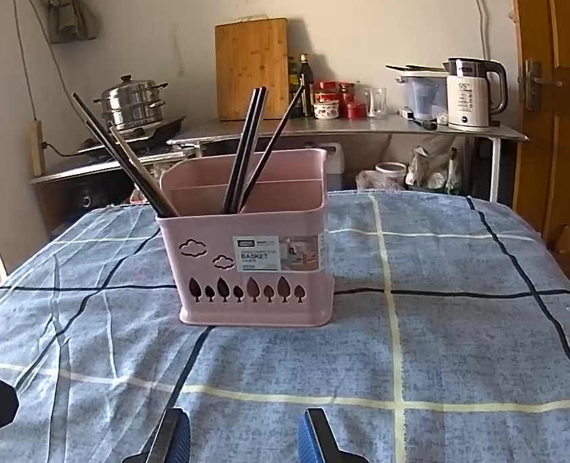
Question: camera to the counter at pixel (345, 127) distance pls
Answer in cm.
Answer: 138.6 centimeters

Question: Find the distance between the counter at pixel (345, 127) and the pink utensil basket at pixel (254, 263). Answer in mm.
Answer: 1124 millimeters

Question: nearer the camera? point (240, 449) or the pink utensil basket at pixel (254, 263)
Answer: point (240, 449)

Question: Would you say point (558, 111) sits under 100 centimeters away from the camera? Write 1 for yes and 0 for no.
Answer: 0

